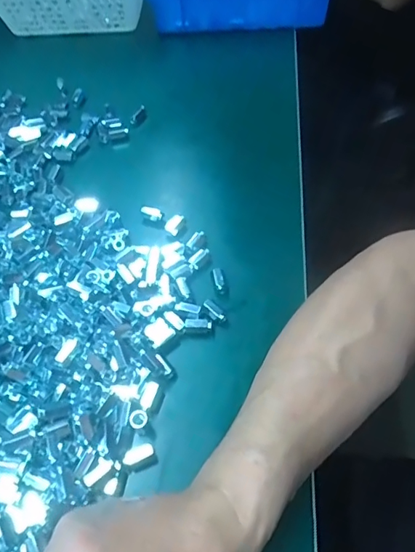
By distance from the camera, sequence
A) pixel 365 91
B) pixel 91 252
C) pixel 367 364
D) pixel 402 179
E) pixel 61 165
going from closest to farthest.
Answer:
pixel 367 364
pixel 91 252
pixel 61 165
pixel 365 91
pixel 402 179

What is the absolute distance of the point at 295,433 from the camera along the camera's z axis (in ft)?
0.916

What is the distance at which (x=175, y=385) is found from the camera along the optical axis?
370mm

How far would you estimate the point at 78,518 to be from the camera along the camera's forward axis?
238mm

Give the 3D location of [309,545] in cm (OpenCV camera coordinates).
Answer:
(6.4, 16.8, 30.3)

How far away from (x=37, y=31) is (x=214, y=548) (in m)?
0.652

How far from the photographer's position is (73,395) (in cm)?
34.5

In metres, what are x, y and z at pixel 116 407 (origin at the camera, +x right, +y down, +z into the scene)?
(-0.066, 0.095, 0.348)

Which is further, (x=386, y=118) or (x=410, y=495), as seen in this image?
(x=386, y=118)

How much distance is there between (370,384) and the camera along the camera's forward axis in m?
0.309

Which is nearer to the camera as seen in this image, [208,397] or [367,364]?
[367,364]

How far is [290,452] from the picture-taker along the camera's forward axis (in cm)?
27.3

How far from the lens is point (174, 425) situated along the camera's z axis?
35.6 cm

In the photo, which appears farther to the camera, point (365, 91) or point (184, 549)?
point (365, 91)

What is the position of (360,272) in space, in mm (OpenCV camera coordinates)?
(109, -3, 343)

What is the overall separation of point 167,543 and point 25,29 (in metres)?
0.647

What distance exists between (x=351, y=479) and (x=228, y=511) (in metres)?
0.243

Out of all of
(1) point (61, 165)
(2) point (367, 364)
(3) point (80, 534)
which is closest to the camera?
(3) point (80, 534)

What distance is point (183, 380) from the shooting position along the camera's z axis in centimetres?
37.2

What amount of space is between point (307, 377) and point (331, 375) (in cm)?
1.5

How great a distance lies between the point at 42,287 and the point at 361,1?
0.490 meters

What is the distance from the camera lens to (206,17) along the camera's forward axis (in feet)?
1.999

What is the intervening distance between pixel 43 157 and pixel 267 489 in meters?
0.403
